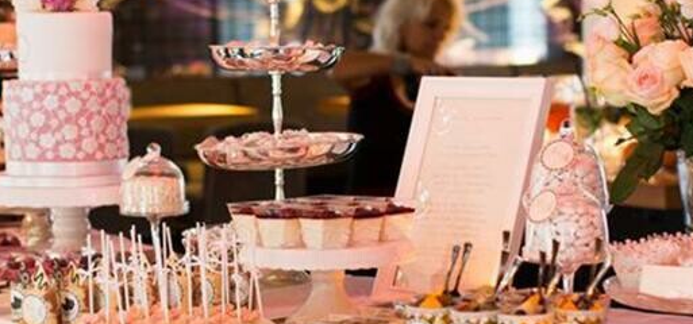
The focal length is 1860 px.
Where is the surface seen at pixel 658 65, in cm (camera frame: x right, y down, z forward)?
(48, -15, 285)

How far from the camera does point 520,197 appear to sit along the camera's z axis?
3174 mm

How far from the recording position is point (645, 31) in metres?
2.93

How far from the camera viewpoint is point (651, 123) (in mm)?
2933

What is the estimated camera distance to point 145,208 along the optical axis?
11.2 ft

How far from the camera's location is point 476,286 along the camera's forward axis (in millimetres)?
3193

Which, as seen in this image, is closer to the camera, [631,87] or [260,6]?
[631,87]

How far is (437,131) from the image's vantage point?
11.1 feet

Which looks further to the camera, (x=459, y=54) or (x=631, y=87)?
(x=459, y=54)

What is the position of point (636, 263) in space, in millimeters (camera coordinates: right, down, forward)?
(423, 149, 2719)

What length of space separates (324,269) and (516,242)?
15.3 inches

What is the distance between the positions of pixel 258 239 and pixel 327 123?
814 centimetres

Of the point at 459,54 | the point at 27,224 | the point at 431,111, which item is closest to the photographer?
the point at 431,111

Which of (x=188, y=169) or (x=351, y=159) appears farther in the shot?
(x=188, y=169)

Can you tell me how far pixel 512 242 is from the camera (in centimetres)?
316

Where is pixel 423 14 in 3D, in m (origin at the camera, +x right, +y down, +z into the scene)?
(0.27, -0.52, 6.56)

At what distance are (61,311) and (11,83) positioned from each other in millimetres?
781

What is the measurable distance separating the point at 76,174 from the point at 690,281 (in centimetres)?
150

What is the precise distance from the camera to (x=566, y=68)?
11.4 meters

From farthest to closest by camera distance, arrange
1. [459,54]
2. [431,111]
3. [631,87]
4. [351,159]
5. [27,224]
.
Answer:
[459,54]
[351,159]
[27,224]
[431,111]
[631,87]

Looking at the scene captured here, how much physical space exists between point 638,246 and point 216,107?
8863 mm

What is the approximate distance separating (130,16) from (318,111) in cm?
448

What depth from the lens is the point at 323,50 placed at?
127 inches
